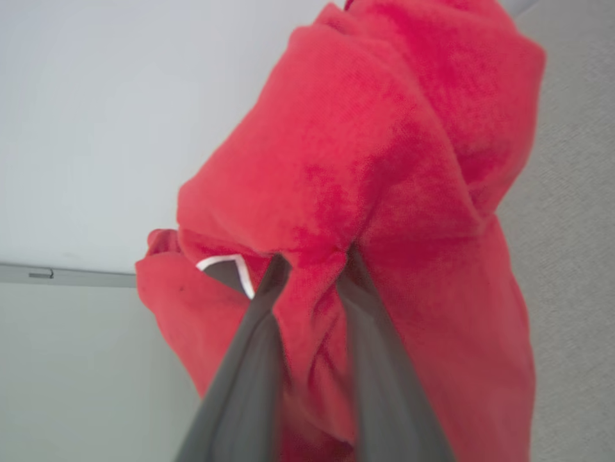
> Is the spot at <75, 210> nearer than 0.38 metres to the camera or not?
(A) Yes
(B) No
(B) No
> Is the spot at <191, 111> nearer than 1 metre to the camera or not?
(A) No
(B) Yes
(B) Yes
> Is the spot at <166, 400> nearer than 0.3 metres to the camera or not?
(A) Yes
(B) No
(B) No
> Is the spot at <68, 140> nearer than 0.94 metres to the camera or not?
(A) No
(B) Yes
(B) Yes
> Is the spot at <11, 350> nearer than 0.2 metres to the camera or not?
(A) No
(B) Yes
(A) No
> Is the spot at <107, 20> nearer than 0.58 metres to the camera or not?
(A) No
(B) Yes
(B) Yes
